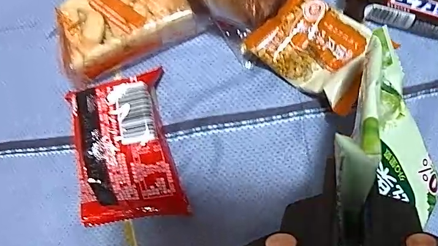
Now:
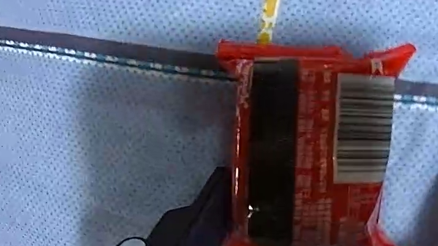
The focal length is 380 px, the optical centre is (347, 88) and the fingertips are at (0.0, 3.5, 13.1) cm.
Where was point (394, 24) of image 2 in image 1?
[187, 87]
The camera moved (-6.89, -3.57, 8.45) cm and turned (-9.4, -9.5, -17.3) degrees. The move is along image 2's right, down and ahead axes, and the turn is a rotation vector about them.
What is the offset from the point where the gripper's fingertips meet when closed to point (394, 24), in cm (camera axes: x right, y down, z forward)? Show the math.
Same point in image 1: (187, 87)
Lens distortion: too large to triangulate
Estimated depth ≈ 13.9 cm
Right of the camera = (x − centre x) × depth / focal length = (394 − 347) × 13.9 / 380 = 1.7 cm
Down from the camera = (y − centre y) × depth / focal length = (24 − 88) × 13.9 / 380 = -2.3 cm
From the fingertips = (right, down, depth) − fingertips = (1.7, -2.3, 13.9) − (0.0, 3.5, 13.1) = (1.7, -5.8, 0.8) cm
Would closing now pinch that exact spot? no
